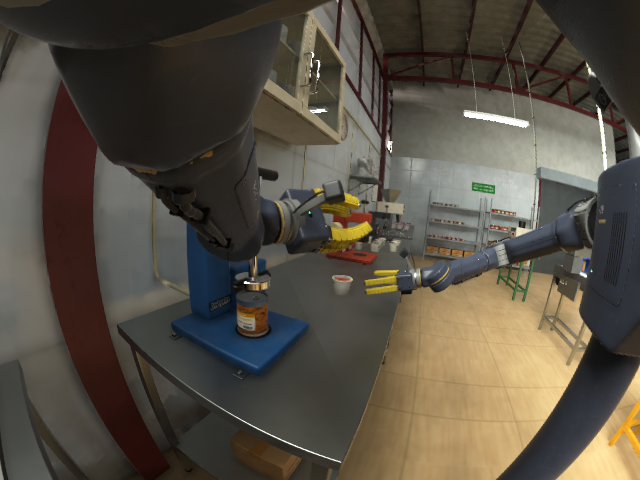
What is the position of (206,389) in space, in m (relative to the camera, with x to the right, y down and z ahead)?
(-0.229, 0.301, 0.394)

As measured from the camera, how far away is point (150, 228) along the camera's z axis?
2.452 ft

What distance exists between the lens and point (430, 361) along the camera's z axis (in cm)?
177.6

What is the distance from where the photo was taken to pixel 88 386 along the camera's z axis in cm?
41.3

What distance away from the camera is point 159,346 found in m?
0.49

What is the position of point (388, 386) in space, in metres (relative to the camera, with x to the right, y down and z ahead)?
(0.490, 1.048, 1.493)

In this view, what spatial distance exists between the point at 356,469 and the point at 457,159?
6897mm

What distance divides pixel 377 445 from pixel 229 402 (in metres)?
1.12

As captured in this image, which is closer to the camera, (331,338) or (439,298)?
(331,338)

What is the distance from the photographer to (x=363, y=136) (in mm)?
3355

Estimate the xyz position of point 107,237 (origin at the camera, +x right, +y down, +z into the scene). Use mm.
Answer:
(-688, -8, 585)

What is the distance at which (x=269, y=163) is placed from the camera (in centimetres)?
139.2

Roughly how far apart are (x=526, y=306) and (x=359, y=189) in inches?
130.50

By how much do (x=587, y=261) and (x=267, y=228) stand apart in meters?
3.24

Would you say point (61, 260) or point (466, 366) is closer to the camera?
point (61, 260)

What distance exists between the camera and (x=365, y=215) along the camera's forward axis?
161.7 centimetres

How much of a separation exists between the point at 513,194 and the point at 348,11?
5970 millimetres

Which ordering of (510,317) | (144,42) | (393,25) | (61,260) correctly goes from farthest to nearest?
(393,25)
(510,317)
(61,260)
(144,42)

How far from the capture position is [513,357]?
1.65m

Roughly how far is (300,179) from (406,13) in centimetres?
447.3

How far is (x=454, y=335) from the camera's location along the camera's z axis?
2.19 m

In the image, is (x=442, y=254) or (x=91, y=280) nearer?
(x=91, y=280)

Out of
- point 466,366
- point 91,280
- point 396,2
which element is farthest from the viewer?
point 396,2
